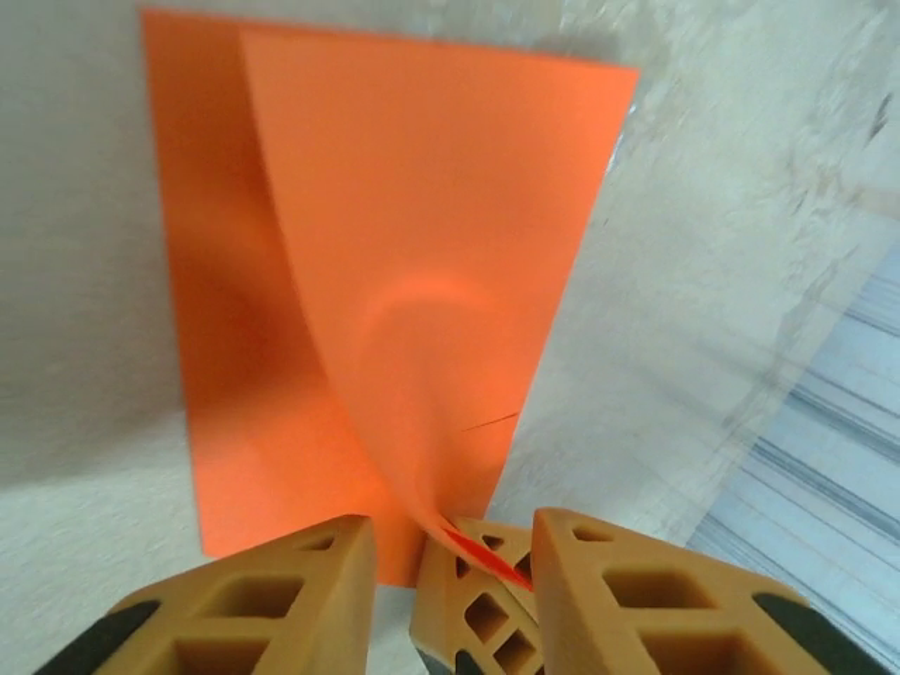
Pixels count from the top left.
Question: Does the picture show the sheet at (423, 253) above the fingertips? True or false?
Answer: True

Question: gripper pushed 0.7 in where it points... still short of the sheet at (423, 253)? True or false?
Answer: True

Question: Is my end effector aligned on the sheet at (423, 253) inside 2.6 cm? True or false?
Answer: False

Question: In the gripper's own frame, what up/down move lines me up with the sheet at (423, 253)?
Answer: Up by 1.5 in

